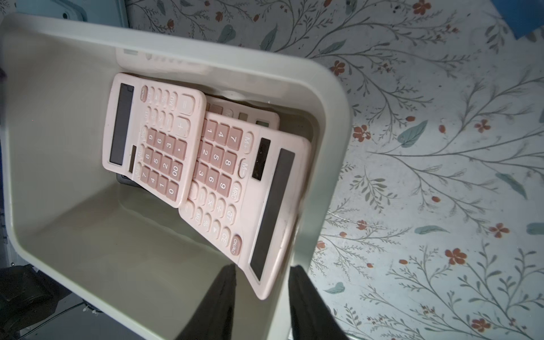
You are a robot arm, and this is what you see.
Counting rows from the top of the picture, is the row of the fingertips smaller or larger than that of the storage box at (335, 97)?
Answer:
larger
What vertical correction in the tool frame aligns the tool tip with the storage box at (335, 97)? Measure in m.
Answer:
0.074 meters up
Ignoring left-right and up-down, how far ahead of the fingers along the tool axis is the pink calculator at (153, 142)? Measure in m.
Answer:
0.140 meters
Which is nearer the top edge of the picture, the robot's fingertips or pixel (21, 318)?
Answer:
the robot's fingertips
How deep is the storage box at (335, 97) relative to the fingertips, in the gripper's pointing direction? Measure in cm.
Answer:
3.8 centimeters
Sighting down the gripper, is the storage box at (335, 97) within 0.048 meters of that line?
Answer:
nope
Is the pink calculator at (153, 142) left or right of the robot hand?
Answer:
left
